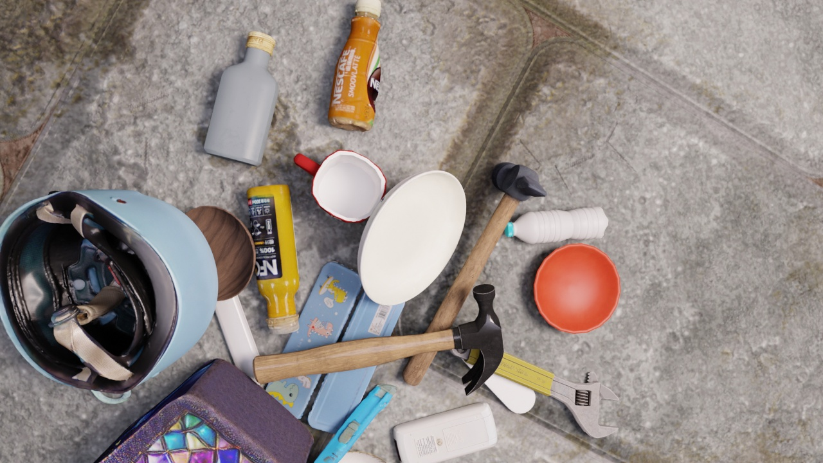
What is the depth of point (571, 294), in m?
0.792
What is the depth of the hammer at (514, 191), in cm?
76.4
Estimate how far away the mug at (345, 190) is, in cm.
73.5
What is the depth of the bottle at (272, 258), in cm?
74.9
